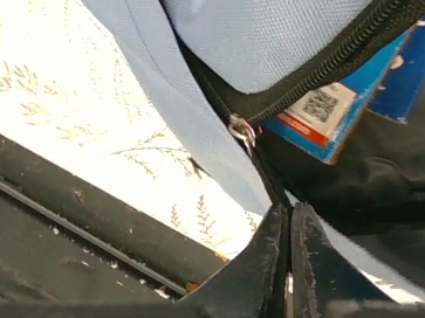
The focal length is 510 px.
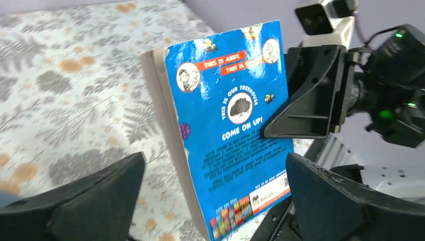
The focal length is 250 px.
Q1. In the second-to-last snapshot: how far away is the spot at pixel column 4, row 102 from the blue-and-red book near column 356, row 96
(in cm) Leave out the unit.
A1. 28.1

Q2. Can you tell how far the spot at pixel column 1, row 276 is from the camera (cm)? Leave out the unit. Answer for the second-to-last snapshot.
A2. 38.1

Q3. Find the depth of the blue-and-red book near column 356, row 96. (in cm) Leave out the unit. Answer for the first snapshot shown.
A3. 18.4

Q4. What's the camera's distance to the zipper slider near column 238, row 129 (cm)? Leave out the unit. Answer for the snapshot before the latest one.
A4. 18.0

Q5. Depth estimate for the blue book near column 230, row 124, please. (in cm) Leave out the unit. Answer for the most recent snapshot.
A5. 22.3

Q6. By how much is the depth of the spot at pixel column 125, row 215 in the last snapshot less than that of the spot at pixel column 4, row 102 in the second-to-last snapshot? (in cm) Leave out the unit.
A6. 26.3

